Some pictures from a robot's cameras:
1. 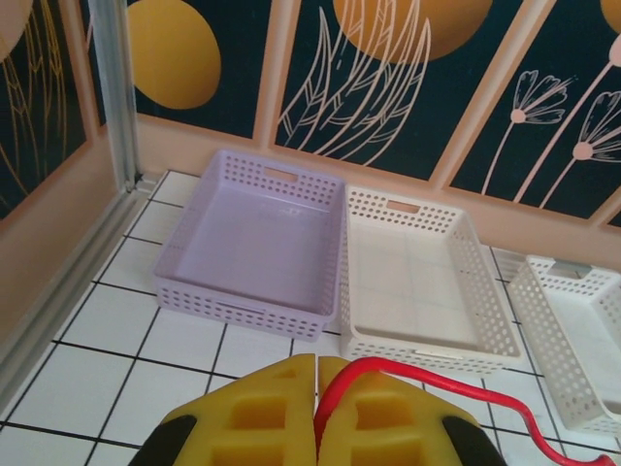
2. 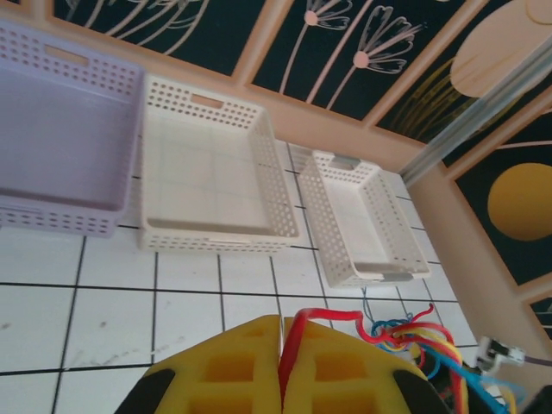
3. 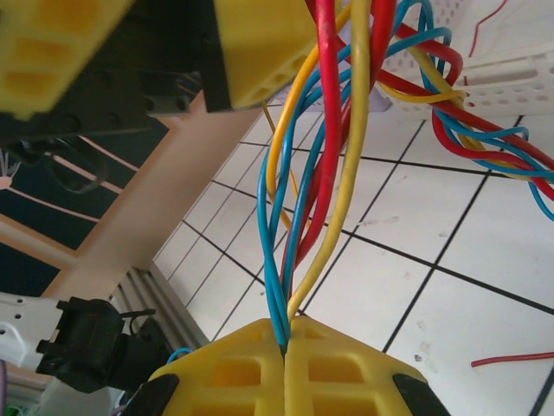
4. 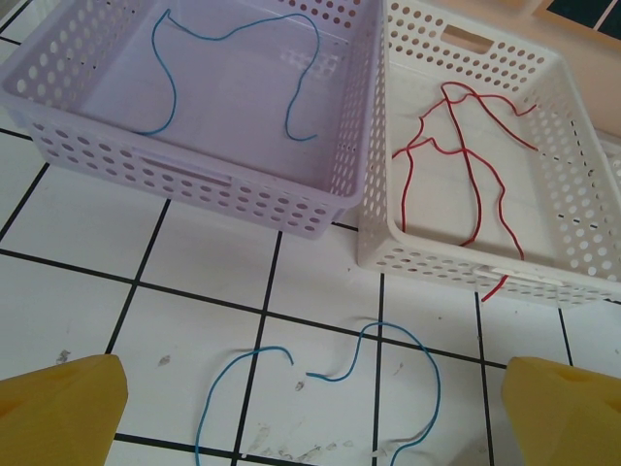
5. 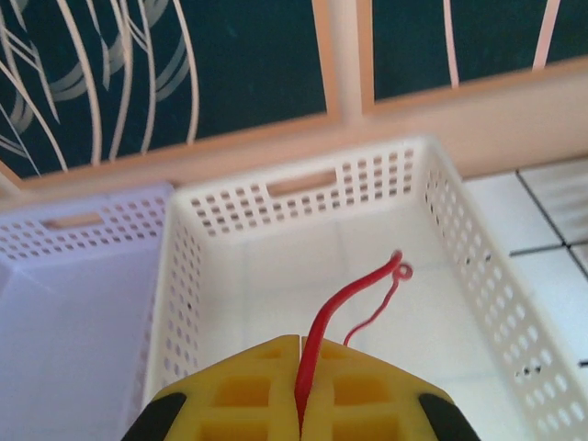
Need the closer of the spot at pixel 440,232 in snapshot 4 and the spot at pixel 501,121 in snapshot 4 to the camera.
the spot at pixel 440,232 in snapshot 4

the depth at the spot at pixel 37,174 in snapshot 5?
35.5 cm

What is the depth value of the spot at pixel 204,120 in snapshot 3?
74.8 cm

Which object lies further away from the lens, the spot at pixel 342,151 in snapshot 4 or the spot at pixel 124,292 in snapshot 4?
the spot at pixel 342,151 in snapshot 4

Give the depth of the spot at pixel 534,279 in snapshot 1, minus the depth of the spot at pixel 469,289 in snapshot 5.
36.9 cm

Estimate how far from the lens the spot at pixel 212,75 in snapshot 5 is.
29.4 cm

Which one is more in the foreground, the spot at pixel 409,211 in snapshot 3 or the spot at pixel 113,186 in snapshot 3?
the spot at pixel 409,211 in snapshot 3

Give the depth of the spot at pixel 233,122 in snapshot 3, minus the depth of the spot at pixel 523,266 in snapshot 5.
46.2 cm

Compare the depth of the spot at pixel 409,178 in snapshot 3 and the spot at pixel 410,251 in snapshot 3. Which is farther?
the spot at pixel 409,178 in snapshot 3

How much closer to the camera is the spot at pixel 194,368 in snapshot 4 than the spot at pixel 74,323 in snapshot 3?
10.4 cm

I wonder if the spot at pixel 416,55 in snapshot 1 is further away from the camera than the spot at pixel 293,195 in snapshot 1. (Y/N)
N

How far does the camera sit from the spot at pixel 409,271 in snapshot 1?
71.5 cm

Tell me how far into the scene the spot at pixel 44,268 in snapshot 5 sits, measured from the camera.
42.6 cm

